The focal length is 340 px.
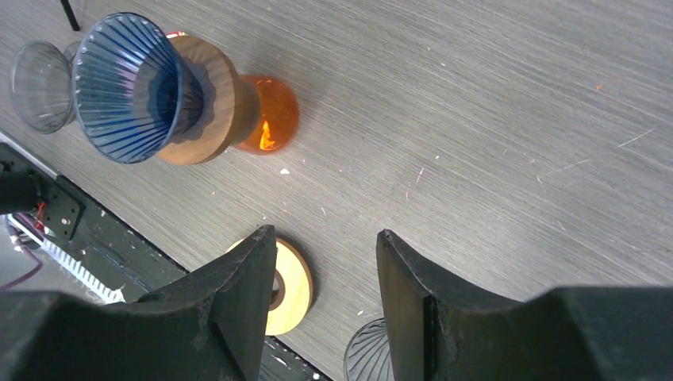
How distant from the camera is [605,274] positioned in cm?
31.7

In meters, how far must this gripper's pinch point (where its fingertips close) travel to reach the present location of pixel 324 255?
0.257

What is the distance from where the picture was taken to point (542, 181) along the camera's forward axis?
323 millimetres

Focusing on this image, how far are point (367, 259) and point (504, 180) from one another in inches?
6.43

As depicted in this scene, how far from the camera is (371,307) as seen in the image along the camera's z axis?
1.283ft

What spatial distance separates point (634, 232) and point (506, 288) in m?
0.120

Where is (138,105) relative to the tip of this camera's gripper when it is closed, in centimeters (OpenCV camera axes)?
(-14.7, -8.7, 11.4)

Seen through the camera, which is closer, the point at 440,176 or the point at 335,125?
the point at 440,176

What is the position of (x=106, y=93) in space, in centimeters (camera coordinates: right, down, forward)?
(-16.3, -7.4, 24.6)

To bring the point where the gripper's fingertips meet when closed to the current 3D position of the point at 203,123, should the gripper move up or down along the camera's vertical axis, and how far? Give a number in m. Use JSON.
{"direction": "up", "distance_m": 0.073}

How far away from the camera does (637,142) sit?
0.297 meters

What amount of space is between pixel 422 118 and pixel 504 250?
15.6 centimetres

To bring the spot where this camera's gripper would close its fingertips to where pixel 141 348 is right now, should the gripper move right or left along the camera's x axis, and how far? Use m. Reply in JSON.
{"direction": "left", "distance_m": 0.025}

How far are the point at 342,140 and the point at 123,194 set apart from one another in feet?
1.088

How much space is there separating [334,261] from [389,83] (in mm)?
205

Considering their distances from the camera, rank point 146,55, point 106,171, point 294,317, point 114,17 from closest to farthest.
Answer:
1. point 114,17
2. point 146,55
3. point 294,317
4. point 106,171

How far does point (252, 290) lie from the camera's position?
10.6 cm

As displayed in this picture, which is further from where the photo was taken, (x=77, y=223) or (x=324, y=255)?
(x=77, y=223)

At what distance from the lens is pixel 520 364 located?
4.4cm

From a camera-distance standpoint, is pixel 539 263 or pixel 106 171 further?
pixel 106 171

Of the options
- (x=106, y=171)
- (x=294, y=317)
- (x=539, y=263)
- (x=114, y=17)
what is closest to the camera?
(x=114, y=17)

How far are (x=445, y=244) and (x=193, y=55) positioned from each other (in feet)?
0.957

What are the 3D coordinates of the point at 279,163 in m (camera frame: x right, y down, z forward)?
(-0.062, -0.036, 0.405)

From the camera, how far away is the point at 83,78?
235 millimetres

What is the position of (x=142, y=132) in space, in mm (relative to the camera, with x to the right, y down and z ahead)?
(-144, -48, 259)

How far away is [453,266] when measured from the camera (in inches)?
14.09

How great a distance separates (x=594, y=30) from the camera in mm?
297
